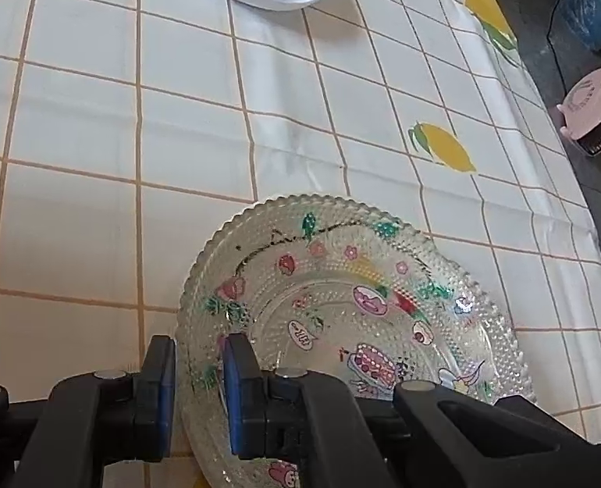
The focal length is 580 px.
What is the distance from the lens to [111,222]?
186 mm

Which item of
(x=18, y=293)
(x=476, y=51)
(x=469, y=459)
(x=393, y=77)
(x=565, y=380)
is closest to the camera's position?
(x=469, y=459)

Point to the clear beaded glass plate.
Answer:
(368, 291)

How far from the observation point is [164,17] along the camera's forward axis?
0.245 metres

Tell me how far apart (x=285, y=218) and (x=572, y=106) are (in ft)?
5.002

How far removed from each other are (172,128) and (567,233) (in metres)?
0.271

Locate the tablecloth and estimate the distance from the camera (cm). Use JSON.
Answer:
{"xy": [204, 127], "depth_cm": 22.7}

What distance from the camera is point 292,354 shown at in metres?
0.190

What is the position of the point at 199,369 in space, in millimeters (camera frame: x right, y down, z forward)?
(-28, 36, 162)

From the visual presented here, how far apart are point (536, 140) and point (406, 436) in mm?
361

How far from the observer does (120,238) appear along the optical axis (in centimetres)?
18.5

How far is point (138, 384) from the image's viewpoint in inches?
4.23

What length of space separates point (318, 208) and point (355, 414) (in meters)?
0.126

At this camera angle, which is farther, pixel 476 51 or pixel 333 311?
pixel 476 51

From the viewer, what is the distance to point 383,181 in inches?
10.73

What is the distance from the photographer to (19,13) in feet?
0.663

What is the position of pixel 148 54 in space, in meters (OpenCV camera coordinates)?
(-0.063, -0.080, 0.230)

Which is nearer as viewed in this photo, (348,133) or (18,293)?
(18,293)

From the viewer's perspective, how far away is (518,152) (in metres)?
0.367
